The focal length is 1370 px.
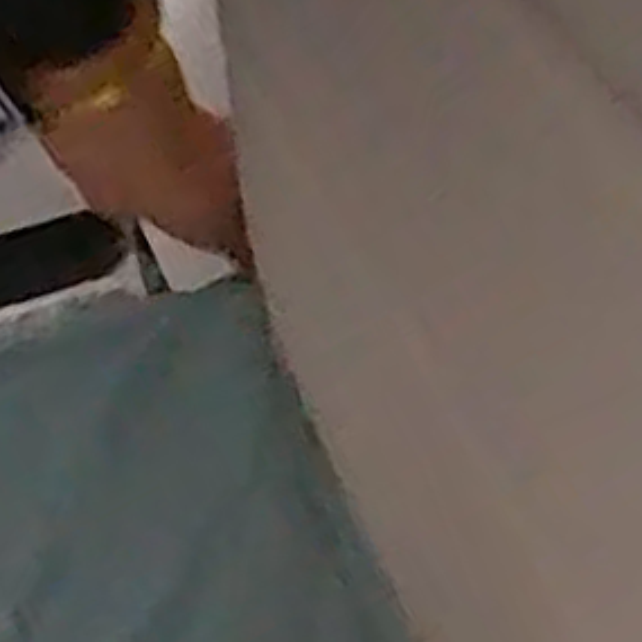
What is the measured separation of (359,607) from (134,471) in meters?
0.087

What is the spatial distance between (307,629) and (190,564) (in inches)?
1.68

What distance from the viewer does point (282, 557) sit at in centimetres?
43.3

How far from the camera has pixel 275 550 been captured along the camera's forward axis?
435 mm

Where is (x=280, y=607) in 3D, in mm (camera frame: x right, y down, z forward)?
(-13, 88, 420)

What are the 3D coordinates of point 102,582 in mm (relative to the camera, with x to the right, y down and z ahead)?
(-67, 80, 417)

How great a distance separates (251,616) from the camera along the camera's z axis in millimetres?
417

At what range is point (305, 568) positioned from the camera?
43.0 centimetres

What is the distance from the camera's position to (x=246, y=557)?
0.432 meters

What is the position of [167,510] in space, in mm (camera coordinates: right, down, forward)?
(-50, 61, 440)

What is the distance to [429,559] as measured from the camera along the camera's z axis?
0.368m

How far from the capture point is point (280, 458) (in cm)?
45.7

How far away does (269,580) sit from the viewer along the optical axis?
42.7cm

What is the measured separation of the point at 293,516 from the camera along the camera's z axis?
0.443 m
